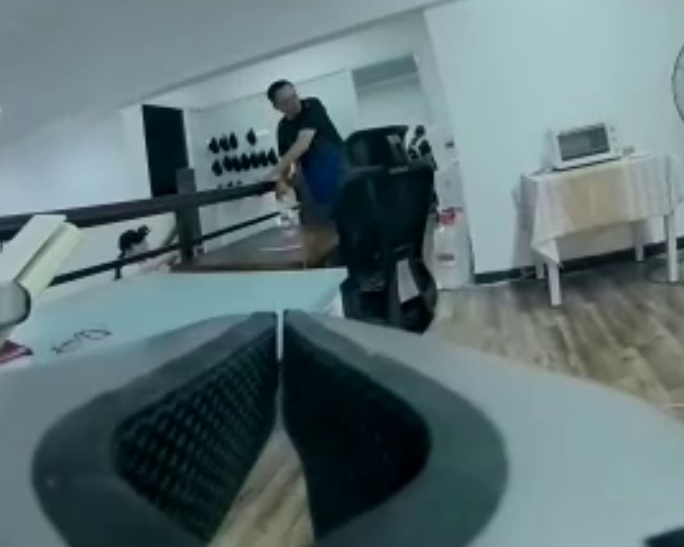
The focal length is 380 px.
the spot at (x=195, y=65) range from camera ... 2.88 meters
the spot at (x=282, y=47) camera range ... 2.66 meters
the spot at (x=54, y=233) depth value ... 0.21 meters
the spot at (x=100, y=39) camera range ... 3.01 meters
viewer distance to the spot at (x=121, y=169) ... 3.68 meters
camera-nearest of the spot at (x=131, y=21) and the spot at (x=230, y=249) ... The spot at (x=230, y=249)
